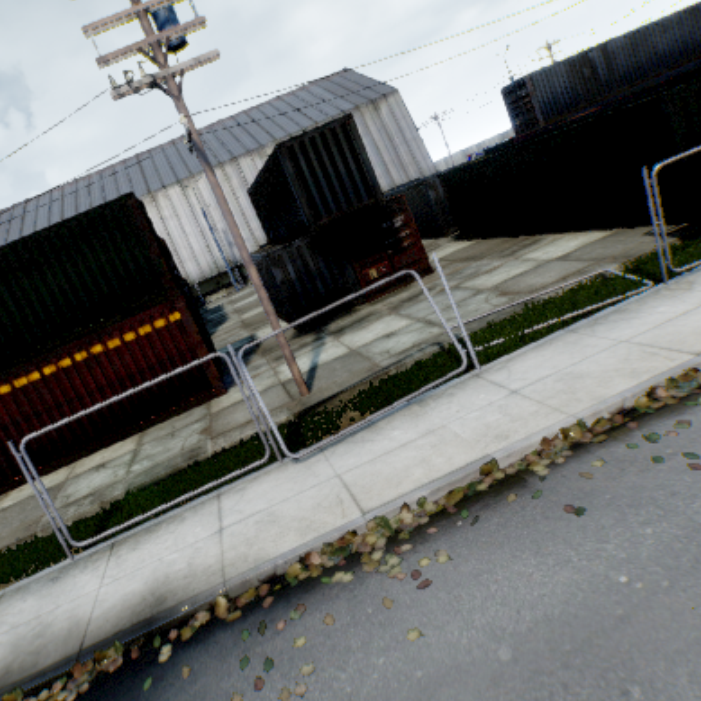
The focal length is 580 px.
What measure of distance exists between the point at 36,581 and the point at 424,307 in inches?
456

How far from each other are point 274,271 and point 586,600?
625 inches

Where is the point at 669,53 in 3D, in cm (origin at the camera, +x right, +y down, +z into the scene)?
(1788, -1704, 3468)

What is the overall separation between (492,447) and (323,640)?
10.7 ft

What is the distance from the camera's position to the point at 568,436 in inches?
300

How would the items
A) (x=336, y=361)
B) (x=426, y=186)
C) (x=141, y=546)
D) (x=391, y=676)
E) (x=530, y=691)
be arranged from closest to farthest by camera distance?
(x=530, y=691) → (x=391, y=676) → (x=141, y=546) → (x=336, y=361) → (x=426, y=186)

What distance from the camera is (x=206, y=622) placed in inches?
262

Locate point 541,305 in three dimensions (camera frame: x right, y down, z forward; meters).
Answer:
(3.90, -0.98, 12.63)

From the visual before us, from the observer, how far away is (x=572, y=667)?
182 inches

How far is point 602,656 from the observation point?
4630 mm

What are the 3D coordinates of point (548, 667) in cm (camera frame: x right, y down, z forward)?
(146, 238, 468)

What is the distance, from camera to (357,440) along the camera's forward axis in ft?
31.1

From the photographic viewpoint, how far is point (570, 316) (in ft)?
37.2

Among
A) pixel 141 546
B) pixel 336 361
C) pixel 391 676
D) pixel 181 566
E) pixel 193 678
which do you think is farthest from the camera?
pixel 336 361

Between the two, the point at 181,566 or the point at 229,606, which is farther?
the point at 181,566

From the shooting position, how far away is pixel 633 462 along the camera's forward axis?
6758 mm

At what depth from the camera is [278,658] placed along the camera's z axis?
225 inches

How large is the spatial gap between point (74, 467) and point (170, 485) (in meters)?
5.30

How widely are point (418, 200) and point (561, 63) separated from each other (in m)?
12.0

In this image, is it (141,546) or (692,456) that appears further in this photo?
(141,546)

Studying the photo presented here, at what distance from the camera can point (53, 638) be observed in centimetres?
708

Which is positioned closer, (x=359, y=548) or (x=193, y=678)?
(x=193, y=678)

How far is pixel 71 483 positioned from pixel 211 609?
8191 mm
